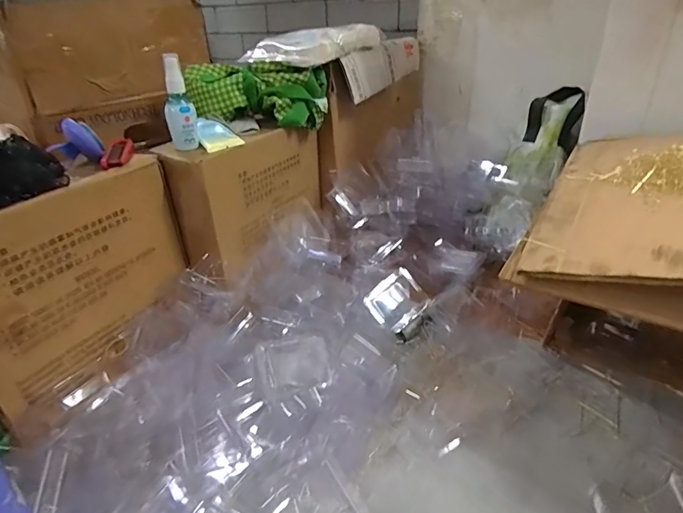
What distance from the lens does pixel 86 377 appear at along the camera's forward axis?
0.555 meters

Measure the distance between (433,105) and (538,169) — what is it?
31.6 centimetres

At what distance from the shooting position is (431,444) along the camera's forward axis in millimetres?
496

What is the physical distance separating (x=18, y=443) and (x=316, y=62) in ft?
2.097

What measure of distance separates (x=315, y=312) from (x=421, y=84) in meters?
0.641

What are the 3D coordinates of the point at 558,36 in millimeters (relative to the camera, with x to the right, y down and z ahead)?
(413, -418, 827)

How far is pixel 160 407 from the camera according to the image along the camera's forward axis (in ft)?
1.677

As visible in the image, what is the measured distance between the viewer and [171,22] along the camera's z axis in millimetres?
767

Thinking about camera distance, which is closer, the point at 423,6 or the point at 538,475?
the point at 538,475

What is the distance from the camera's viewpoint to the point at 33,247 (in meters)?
0.465

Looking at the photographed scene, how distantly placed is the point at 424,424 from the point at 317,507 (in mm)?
155

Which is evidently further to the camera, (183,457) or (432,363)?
(432,363)

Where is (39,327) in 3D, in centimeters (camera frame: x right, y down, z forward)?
(-34.5, 8.1, 49.8)

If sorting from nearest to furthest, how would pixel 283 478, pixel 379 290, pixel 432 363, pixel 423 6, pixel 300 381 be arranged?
pixel 283 478
pixel 300 381
pixel 432 363
pixel 379 290
pixel 423 6

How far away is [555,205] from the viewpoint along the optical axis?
0.543 m

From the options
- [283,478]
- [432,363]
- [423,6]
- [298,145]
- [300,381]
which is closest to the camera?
[283,478]

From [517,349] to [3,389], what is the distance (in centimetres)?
64.5

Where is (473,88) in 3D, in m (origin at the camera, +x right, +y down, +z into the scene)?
(0.290, -0.367, 0.953)

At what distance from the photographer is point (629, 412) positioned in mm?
529

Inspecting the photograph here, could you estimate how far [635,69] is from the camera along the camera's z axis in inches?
26.56

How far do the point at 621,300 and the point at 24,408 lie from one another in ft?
2.151

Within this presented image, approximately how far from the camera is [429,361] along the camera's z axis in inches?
23.81

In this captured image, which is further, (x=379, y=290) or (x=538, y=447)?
(x=379, y=290)
